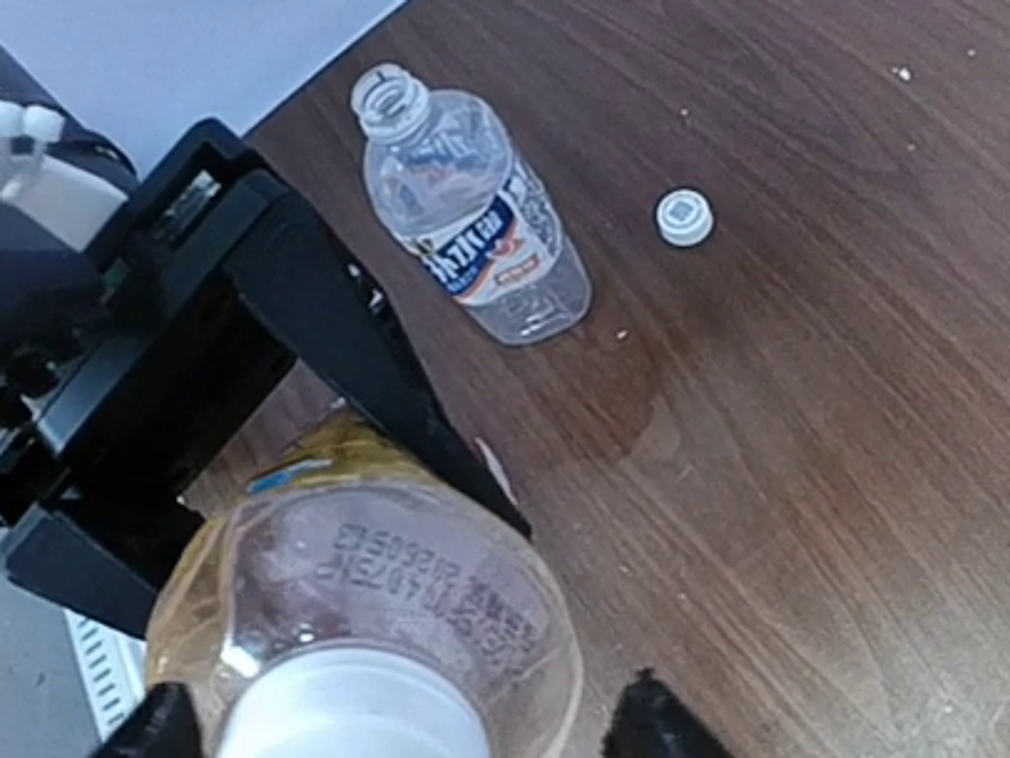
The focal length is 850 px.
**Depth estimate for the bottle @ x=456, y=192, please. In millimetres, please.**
Approximately 361mm.

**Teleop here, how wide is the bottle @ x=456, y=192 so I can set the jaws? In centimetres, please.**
It's about 6.6cm across.

